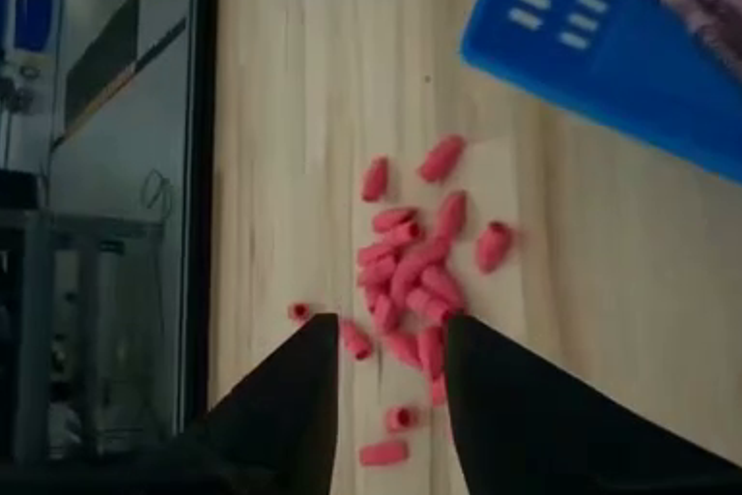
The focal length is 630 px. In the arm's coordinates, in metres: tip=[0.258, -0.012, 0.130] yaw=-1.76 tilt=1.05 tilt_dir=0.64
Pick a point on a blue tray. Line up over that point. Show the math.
Blue tray: at (599, 51)
Spot straight below the gripper: (732, 376)
Error right in the image ~ -0.022 m
Error up in the image ~ 0.118 m
Image right, in the arm's axes = (cos(yaw), sin(yaw)) = (cos(-1.76), sin(-1.76)) = (-0.188, -0.982)
Image up, in the arm's axes = (-sin(yaw), cos(yaw)) = (0.982, -0.188)
Move = error right * image right + error up * image up = -0.022 * (-0.188, -0.982) + 0.118 * (0.982, -0.188) = (0.120, -0.001) m
New position = tip + move = (0.258, -0.012) + (0.120, -0.001) = (0.378, -0.013) m
Distance to move = sqrt(0.120**2 + (-0.001)**2) = 0.120 m
Lined up before the move (within 0.02 m)? 0.120 >= 0.02, so no
